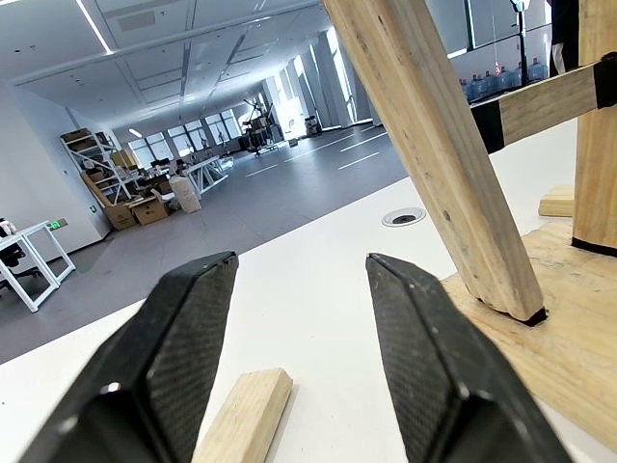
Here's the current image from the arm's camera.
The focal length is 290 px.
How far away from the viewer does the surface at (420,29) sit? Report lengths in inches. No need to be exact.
about 4 in
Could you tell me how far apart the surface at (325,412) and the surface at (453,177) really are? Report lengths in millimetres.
about 156 mm
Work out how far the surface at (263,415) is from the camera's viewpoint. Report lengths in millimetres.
about 172 mm
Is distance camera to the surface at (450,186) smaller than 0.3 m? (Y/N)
Y
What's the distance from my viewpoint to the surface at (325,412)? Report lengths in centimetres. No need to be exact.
about 19 cm
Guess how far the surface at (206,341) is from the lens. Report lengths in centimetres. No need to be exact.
about 7 cm
